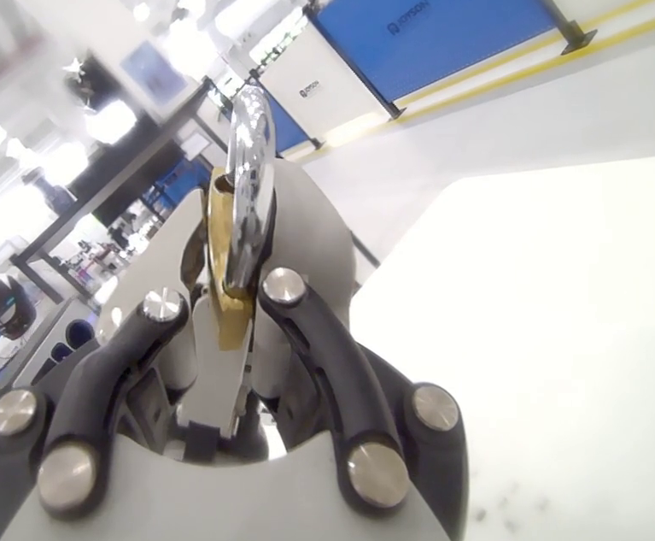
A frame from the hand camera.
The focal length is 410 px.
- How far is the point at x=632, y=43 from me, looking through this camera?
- 1.782 m
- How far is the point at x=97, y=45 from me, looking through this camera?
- 2.672 m
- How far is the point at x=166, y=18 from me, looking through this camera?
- 4.755 m
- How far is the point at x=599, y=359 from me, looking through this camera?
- 0.382 m
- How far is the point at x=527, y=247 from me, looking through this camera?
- 0.518 m
